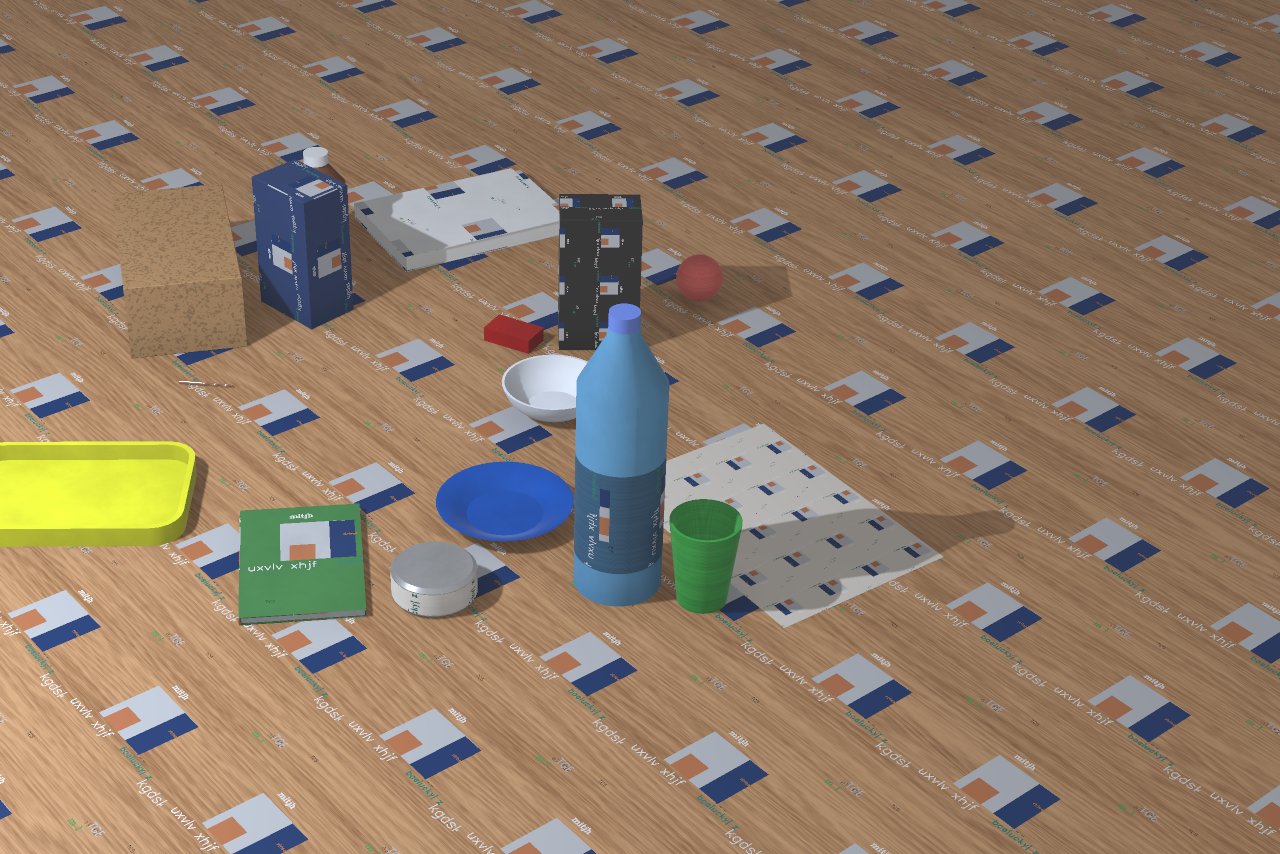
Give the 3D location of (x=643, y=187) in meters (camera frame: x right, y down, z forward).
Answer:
(0.005, -0.319, 2.913)

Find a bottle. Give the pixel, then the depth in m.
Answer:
(620, 466), 2.068 m

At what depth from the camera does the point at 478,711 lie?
2023 millimetres

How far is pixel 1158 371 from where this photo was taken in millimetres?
2559

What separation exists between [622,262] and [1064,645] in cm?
69.6

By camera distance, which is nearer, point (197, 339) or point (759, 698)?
point (759, 698)

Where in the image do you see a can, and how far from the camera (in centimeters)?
(434,579), 213.0 centimeters

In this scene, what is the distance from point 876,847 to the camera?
188.9 centimetres

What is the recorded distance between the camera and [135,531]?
2210 millimetres

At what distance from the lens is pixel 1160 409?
2490mm

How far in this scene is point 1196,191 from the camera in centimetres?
295.0

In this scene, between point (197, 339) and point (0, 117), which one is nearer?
point (197, 339)

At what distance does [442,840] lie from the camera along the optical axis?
6.173 feet

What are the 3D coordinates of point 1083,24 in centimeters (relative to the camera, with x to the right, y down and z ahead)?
(69.3, -62.9, 341.9)

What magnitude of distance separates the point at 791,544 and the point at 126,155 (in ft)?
3.935

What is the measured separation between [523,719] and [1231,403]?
0.971m

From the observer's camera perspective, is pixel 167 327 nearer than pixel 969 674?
No

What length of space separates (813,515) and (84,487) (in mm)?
766

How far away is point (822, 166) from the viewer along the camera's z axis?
298.1 cm
